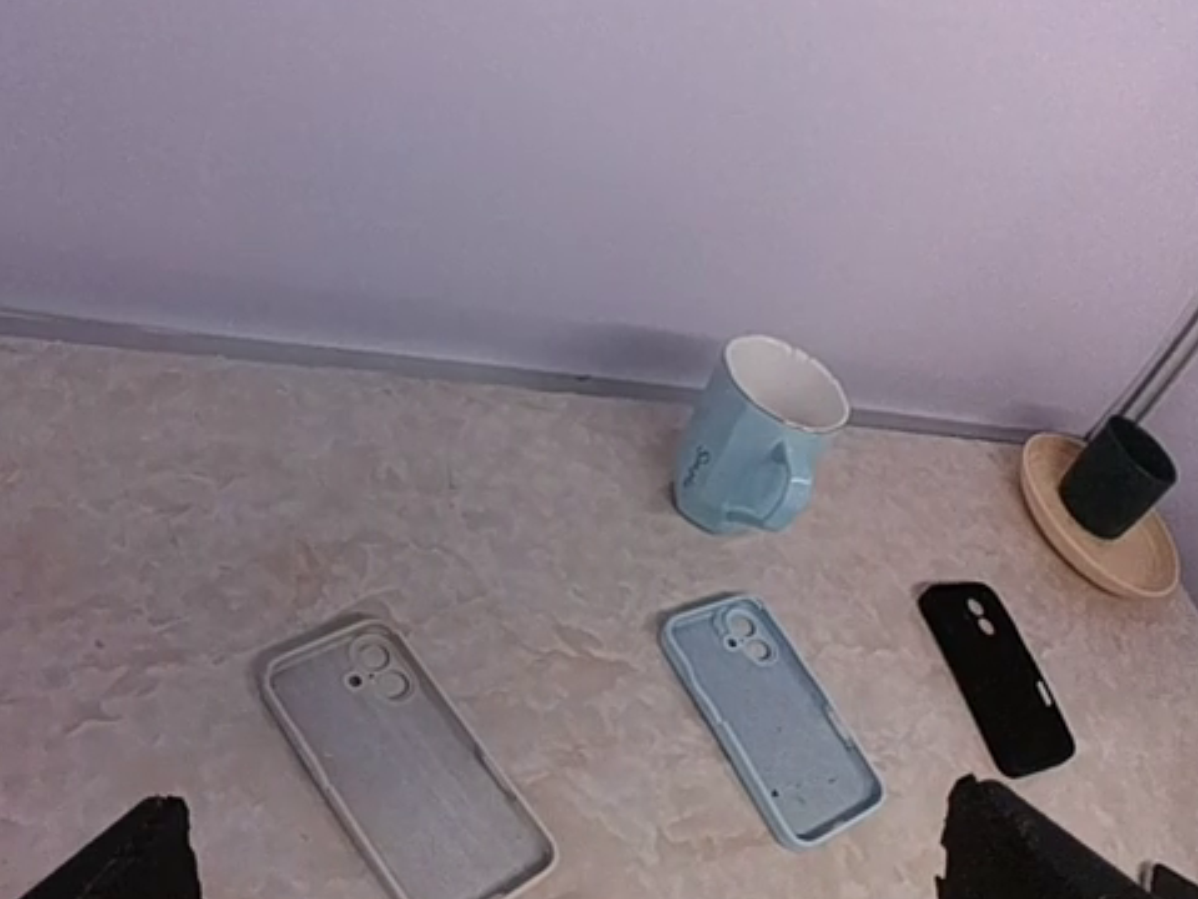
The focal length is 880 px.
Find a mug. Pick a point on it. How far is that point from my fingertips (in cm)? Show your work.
Where the fingertips would meet: at (570, 850), depth ≈ 9.4 cm
Mug: at (759, 475), depth ≈ 50.2 cm
Forward = object depth − fingertip depth = 50.2 − 9.4 = 40.8 cm
Right of the fingertips ≈ 11.5 cm
Down from the fingertips ≈ -1.5 cm
Total distance = √(forward² + right² + down²) = √(40.8² + 11.5² + (-1.5)²) = 42.4 cm
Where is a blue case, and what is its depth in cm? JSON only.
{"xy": [802, 767], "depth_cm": 44.0}
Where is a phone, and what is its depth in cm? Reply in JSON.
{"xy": [1009, 697], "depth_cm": 52.5}
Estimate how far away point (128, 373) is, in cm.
49.6
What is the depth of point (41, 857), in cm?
28.5
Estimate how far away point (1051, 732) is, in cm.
51.0
